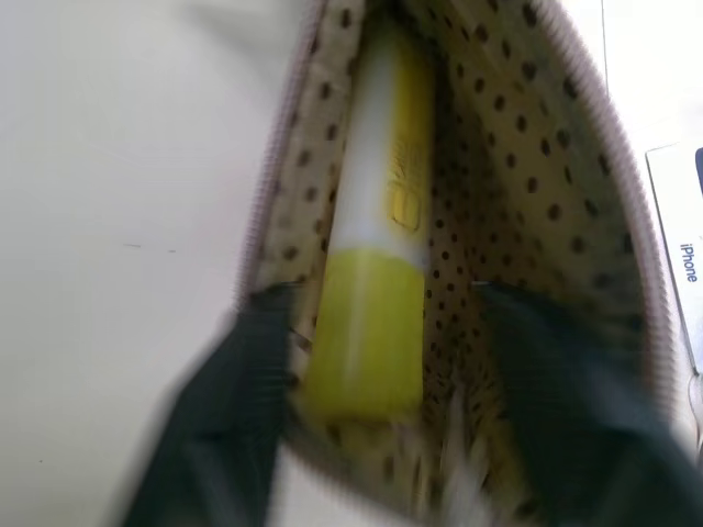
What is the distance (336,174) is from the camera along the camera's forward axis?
12.3 centimetres

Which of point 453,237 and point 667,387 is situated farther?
point 453,237

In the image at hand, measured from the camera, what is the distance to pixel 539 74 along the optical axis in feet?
0.290

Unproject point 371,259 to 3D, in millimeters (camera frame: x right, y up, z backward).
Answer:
(6, 1, -109)

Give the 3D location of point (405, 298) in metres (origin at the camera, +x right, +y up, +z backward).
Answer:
(0.015, -0.009, -0.109)

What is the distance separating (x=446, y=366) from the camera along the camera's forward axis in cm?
13.2

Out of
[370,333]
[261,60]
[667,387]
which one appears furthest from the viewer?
[261,60]

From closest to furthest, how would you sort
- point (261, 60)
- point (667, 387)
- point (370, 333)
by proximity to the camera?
point (667, 387) → point (370, 333) → point (261, 60)

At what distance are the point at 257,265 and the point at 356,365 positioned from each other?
36mm

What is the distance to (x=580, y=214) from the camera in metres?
0.088

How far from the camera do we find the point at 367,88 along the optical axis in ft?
0.409

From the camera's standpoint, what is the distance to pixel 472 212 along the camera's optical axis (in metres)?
0.133

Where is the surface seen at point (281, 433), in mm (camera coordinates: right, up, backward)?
(-11, -30, -76)

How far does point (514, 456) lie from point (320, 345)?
0.047 m

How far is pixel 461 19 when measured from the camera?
0.357 feet

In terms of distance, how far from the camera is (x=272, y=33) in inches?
6.38

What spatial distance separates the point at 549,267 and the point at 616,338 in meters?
0.022

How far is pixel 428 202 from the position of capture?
0.406ft

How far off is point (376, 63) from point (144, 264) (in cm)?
9.1

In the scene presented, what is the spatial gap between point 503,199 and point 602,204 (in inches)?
1.38

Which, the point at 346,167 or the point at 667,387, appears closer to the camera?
the point at 667,387

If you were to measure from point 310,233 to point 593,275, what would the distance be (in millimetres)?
69

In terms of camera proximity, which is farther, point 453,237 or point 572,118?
point 453,237
